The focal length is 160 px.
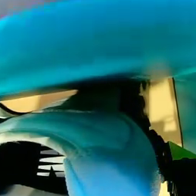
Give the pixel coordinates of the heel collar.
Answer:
(110, 161)

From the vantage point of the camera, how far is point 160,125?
15.3 cm

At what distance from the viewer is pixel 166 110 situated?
0.15 metres

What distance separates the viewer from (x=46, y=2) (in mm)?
168

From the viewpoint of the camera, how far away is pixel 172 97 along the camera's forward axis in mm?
149

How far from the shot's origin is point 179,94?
0.464ft
